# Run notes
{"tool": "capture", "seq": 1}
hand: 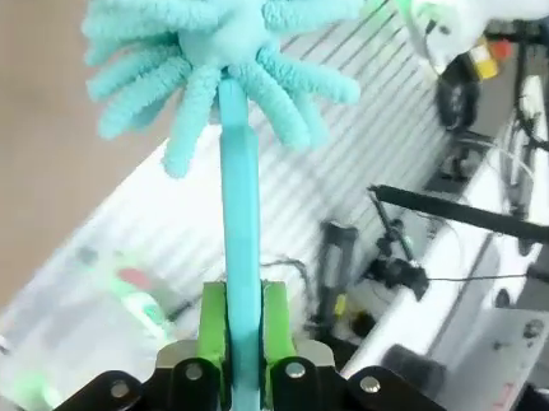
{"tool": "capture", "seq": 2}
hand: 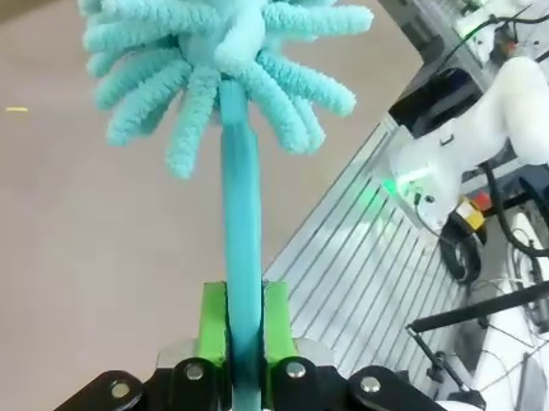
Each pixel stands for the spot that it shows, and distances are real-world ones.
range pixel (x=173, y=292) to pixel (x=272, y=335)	0.36 meters
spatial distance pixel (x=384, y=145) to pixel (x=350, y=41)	0.28 meters
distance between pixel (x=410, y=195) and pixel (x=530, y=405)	0.58 meters
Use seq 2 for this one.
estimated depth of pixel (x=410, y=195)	0.99 meters
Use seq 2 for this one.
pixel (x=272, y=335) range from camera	0.12 meters
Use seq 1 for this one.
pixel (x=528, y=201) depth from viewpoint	1.02 meters
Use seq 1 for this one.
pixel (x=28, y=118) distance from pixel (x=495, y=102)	0.96 meters
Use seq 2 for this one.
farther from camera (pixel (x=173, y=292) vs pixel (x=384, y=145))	pixel (x=384, y=145)
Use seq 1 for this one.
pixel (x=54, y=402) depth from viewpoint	0.45 meters
